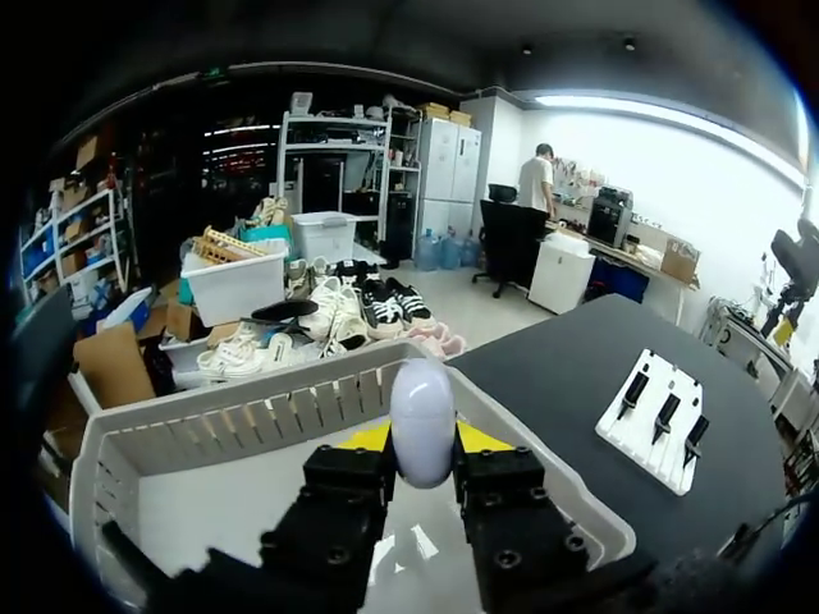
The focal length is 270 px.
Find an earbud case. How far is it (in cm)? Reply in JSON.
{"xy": [422, 420], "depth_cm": 9.4}
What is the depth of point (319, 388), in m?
0.206
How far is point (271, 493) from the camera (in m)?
0.161
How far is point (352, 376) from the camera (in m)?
0.220
